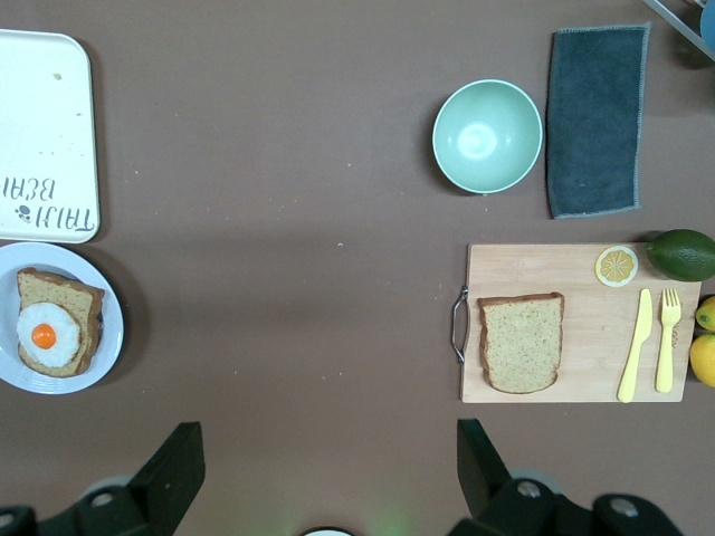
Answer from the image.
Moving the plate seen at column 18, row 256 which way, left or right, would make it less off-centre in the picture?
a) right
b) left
a) right
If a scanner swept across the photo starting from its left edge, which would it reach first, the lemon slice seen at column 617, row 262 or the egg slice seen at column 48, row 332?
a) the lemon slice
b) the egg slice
b) the egg slice
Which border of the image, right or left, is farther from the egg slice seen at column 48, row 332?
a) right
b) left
a) right
